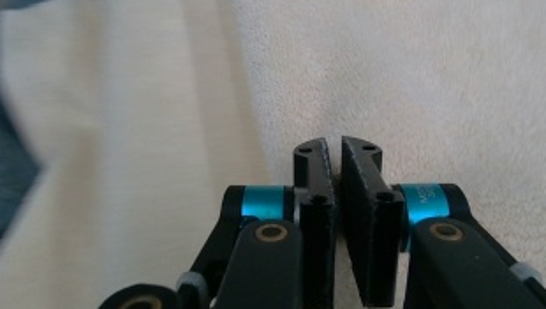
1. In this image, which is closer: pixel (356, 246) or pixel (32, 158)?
Looks like pixel (356, 246).
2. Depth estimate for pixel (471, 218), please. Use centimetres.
7.6 cm, roughly.
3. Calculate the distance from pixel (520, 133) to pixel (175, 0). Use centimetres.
17.3 cm
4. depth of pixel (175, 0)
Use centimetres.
Estimated at 20.4 cm.
